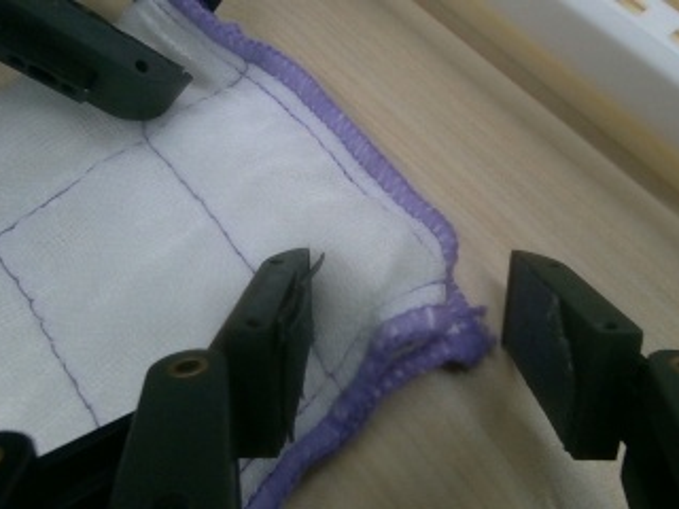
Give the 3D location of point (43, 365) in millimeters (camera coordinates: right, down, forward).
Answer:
(-59, 22, 95)

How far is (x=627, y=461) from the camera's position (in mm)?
68

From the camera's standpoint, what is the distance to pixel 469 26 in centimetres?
13.6

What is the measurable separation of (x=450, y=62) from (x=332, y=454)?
0.11 meters

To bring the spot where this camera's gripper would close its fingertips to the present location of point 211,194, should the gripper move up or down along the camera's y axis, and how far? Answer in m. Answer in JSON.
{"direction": "up", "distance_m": 0.020}

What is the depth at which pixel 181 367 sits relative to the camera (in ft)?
0.21

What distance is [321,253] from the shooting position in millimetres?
93

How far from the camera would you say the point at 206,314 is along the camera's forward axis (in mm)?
94

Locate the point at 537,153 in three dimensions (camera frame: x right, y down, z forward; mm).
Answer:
(54, -27, 123)

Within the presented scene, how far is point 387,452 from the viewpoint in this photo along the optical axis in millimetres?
104

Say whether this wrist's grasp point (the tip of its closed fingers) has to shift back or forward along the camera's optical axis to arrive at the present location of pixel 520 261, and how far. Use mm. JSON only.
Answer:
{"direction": "back", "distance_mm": 25}

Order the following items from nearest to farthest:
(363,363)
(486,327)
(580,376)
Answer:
(580,376) < (363,363) < (486,327)

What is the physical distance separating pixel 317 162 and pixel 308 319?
3.7cm

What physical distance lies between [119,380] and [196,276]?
0.03m

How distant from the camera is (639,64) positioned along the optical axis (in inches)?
4.00

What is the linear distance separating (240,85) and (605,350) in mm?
101

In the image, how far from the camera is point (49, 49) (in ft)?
0.38

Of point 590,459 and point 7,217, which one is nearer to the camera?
point 590,459

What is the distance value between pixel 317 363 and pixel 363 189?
3.8 cm

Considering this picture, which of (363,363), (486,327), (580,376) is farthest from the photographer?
(486,327)

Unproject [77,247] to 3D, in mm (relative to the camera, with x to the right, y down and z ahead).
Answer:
(-56, -2, 102)

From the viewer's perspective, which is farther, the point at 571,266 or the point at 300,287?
the point at 571,266

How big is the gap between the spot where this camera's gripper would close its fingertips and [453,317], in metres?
0.02

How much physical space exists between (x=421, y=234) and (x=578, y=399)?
5.2 cm

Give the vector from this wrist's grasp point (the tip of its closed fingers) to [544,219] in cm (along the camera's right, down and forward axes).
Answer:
(3.8, -1.6, 0.5)

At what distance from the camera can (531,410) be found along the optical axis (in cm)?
10.3

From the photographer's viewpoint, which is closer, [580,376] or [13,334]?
[580,376]
